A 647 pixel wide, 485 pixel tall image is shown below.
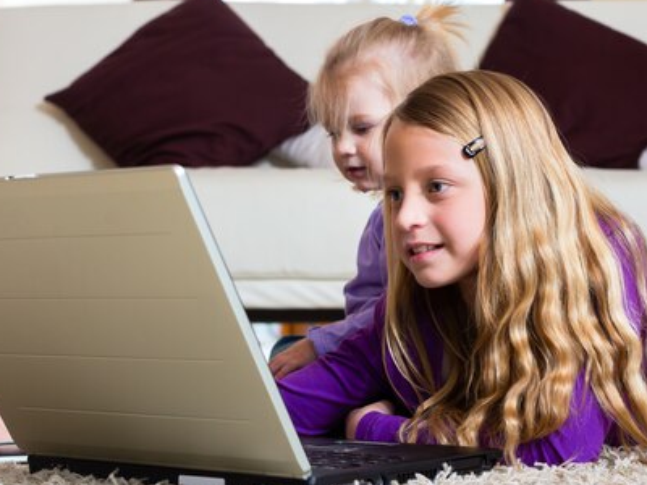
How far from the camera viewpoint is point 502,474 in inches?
46.8

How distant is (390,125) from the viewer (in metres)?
1.38

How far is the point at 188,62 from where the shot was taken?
10.2ft

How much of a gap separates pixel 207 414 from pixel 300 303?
1509 mm

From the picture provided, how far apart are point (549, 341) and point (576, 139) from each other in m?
1.67

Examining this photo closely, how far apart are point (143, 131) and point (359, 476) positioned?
1.98 metres

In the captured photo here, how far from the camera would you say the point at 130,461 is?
116 cm

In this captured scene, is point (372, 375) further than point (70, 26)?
No

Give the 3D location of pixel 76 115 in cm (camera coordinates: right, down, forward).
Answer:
(-55, -28, 304)

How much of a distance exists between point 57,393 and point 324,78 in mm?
814

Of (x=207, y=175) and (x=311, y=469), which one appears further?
(x=207, y=175)

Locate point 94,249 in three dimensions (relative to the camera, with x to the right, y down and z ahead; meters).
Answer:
(-0.17, 0.01, 0.98)

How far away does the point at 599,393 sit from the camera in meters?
1.32

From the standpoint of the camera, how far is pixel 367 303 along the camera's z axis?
6.12ft

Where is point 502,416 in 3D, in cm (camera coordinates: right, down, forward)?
(17, 17, 131)

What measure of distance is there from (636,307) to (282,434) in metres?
0.52

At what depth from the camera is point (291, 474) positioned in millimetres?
1046

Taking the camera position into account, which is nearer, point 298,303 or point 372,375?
point 372,375

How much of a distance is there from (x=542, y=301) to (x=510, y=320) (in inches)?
1.5

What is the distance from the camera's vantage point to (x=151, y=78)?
307 centimetres

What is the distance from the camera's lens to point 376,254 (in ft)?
6.04

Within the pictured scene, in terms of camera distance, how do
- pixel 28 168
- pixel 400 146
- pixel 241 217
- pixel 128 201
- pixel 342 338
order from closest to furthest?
pixel 128 201, pixel 400 146, pixel 342 338, pixel 241 217, pixel 28 168

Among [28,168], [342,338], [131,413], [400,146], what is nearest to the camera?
[131,413]
